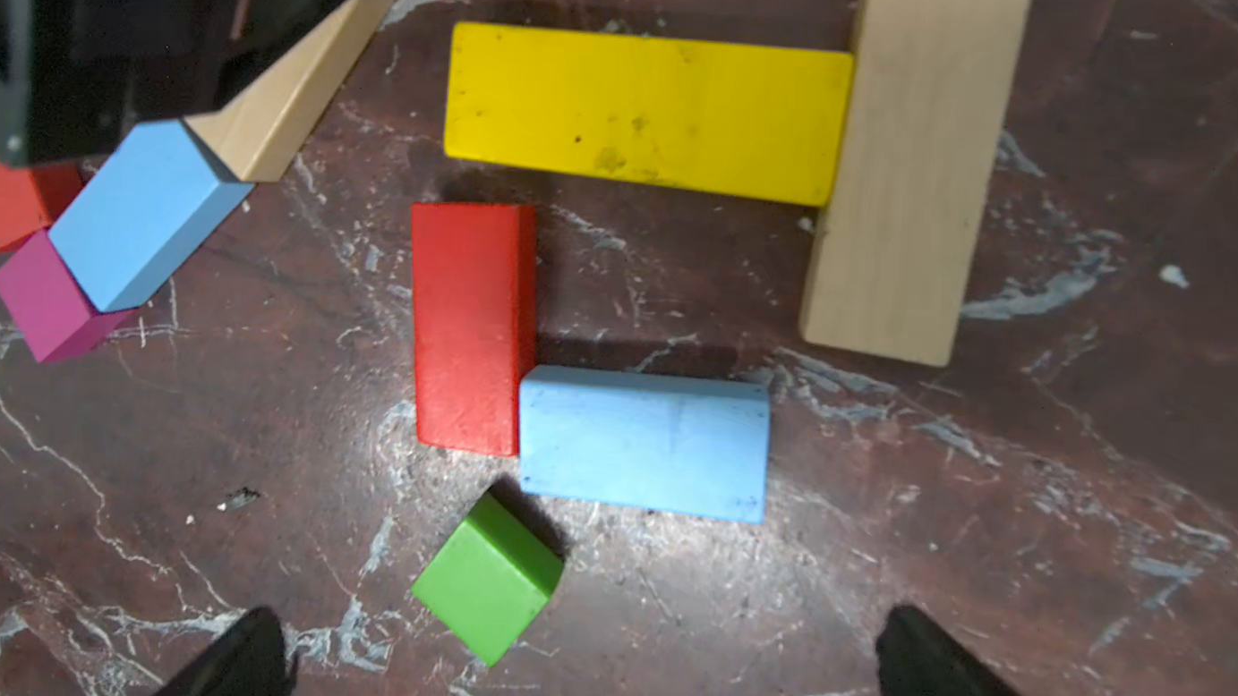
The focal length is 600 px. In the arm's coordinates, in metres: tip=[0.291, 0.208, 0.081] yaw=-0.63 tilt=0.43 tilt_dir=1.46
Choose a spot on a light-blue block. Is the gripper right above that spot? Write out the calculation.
Light-blue block: at (649, 442)
Where the gripper would land: (632, 492)
Error right in the picture ~ 0.004 m
Error up in the picture ~ 0.013 m
Picture right, in the arm's axes = (cos(yaw), sin(yaw)) = (cos(-0.63), sin(-0.63)) = (0.808, -0.589)
Picture up, in the arm's axes = (-sin(yaw), cos(yaw)) = (0.589, 0.808)
Move = error right * picture right + error up * picture up = 0.004 * (0.808, -0.589) + 0.013 * (0.589, 0.808) = (0.011, 0.008) m
Target = tip + move = (0.291, 0.208) + (0.011, 0.008) = (0.302, 0.216) m
Length of the move = sqrt(0.011**2 + 0.008**2) = 0.014 m
Lined up (within 0.02 m)? 0.014 < 0.02, so yes
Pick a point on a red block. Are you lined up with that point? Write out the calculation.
Red block: at (476, 337)
Where the gripper would land: (632, 492)
Error right in the picture ~ -0.040 m
Error up in the picture ~ 0.034 m
Picture right, in the arm's axes = (cos(yaw), sin(yaw)) = (cos(-0.63), sin(-0.63)) = (0.808, -0.589)
Picture up, in the arm's axes = (-sin(yaw), cos(yaw)) = (0.589, 0.808)
Move = error right * picture right + error up * picture up = -0.040 * (0.808, -0.589) + 0.034 * (0.589, 0.808) = (-0.012, 0.051) m
Target = tip + move = (0.291, 0.208) + (-0.012, 0.051) = (0.279, 0.259) m
Length of the move = sqrt((-0.012)**2 + 0.051**2) = 0.052 m
Lined up (within 0.02 m)? 0.052 >= 0.02, so no
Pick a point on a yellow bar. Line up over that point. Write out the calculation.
Yellow bar: at (714, 117)
Where the gripper would land: (632, 492)
Error right in the picture ~ 0.017 m
Error up in the picture ~ 0.083 m
Picture right, in the arm's axes = (cos(yaw), sin(yaw)) = (cos(-0.63), sin(-0.63)) = (0.808, -0.589)
Picture up, in the arm's axes = (-sin(yaw), cos(yaw)) = (0.589, 0.808)
Move = error right * picture right + error up * picture up = 0.017 * (0.808, -0.589) + 0.083 * (0.589, 0.808) = (0.063, 0.057) m
Target = tip + move = (0.291, 0.208) + (0.063, 0.057) = (0.354, 0.265) m
Length of the move = sqrt(0.063**2 + 0.057**2) = 0.085 m
Lined up to begin with (within 0.02 m)? 0.085 >= 0.02, so no
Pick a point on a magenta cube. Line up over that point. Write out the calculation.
Magenta cube: at (58, 318)
Where the gripper would land: (632, 492)
Error right in the picture ~ -0.179 m
Error up in the picture ~ 0.033 m
Picture right, in the arm's axes = (cos(yaw), sin(yaw)) = (cos(-0.63), sin(-0.63)) = (0.808, -0.589)
Picture up, in the arm's axes = (-sin(yaw), cos(yaw)) = (0.589, 0.808)
Move = error right * picture right + error up * picture up = -0.179 * (0.808, -0.589) + 0.033 * (0.589, 0.808) = (-0.125, 0.132) m
Target = tip + move = (0.291, 0.208) + (-0.125, 0.132) = (0.166, 0.340) m
Length of the move = sqrt((-0.125)**2 + 0.132**2) = 0.182 m
Lined up to begin with (within 0.02 m)? 0.182 >= 0.02, so no
